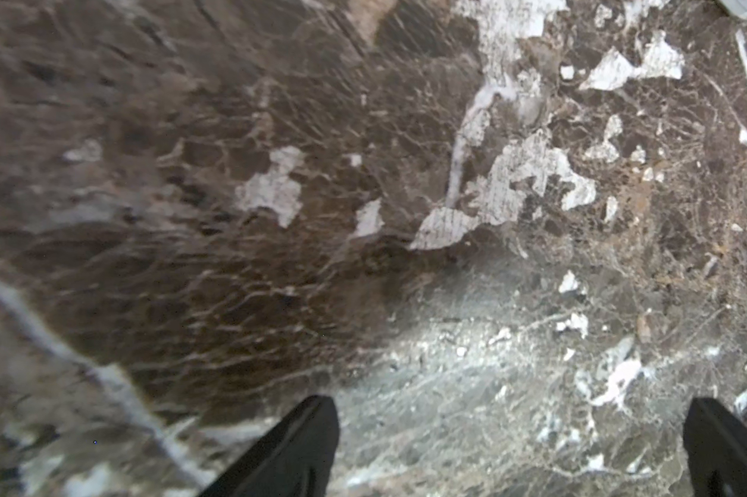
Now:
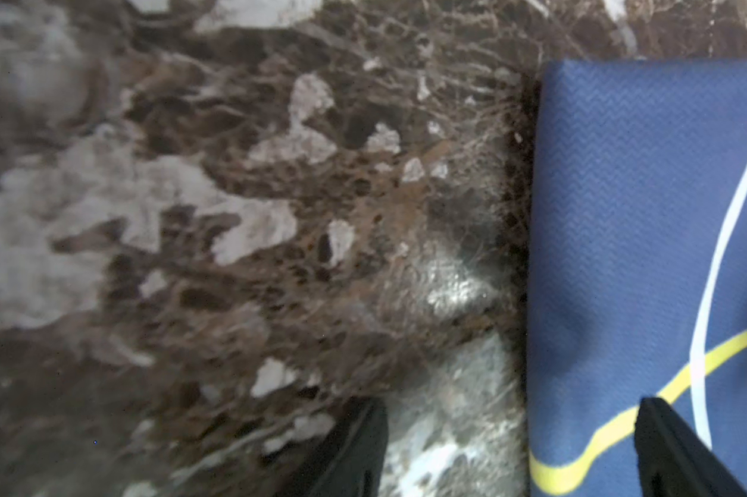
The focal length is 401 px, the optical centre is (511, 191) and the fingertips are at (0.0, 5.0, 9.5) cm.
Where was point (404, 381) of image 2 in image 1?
[623, 307]
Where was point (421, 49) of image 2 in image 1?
[662, 107]
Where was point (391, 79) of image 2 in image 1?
[647, 122]
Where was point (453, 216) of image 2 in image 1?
[661, 206]
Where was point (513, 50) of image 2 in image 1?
[702, 112]
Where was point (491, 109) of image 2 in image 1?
[688, 145]
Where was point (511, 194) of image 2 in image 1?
[691, 199]
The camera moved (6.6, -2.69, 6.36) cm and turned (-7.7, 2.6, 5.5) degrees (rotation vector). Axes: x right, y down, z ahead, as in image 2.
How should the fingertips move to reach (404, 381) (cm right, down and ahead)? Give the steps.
In image 1: (623, 307)
Lens distortion: small
Corrected for the turn = (623, 307) rotated by (7.7, -2.6, -5.5) degrees = (609, 240)
Parallax in x = 609 - 404 = 205 px
Pixels from centre = 609 - 511 = 98 px
Depth = (focal length * move right - pixels from centre * move ahead) / parallax = (401 * 6.6 - 98 * 6.36) / 205 = (2646.6 - 623.28) / 205 = 2023.32 / 205 = 9.9 cm
Right of the camera ~ -2.6 cm
Down from the camera ~ 4.4 cm
Offset = (right, down, depth) - fingertips = (-2.6, 4.4, 9.9) - (0.0, 5.0, 9.5) = (-2.6, -0.6, 0.4) cm
Is that point where the fingertips would close? maybe
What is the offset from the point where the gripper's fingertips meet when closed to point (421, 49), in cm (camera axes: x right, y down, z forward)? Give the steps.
In image 1: (662, 107)
Lens distortion: small
Corrected for the turn = (662, 107) rotated by (7.7, -2.6, -5.5) degrees = (636, 37)
Parallax in x = 636 - 421 = 215 px
Pixels from centre = 636 - 511 = 125 px
Depth = (focal length * move right - pixels from centre * move ahead) / parallax = (401 * 6.6 - 125 * 6.36) / 215 = (2646.6 - 795) / 215 = 1851.6 / 215 = 8.6 cm
Right of the camera ~ -1.9 cm
Down from the camera ~ -2.9 cm
Offset = (right, down, depth) - fingertips = (-1.9, -2.9, 8.6) - (0.0, 5.0, 9.5) = (-1.9, -7.9, -0.9) cm
Is that point where the fingertips would close? no
